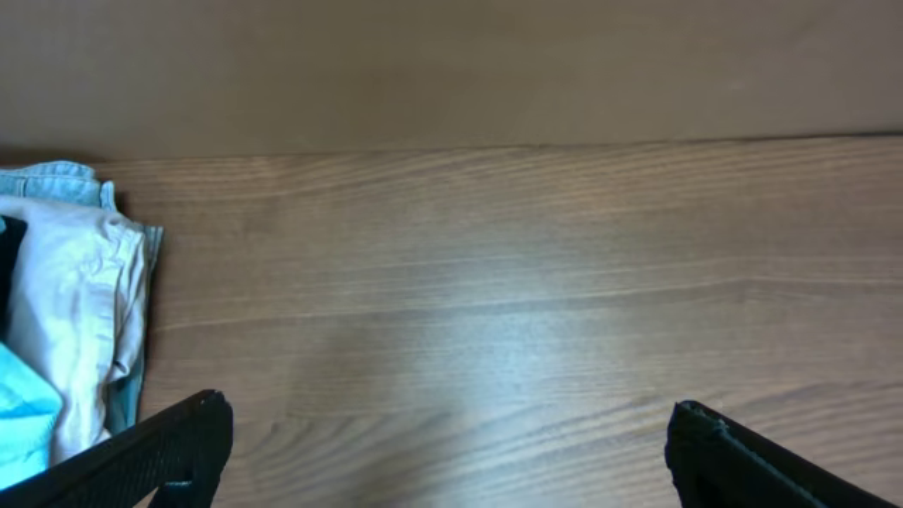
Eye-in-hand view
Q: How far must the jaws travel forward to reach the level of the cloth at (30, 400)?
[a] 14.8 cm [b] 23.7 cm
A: a
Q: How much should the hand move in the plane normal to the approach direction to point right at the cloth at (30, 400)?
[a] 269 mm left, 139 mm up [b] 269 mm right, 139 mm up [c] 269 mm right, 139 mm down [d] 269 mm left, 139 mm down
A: d
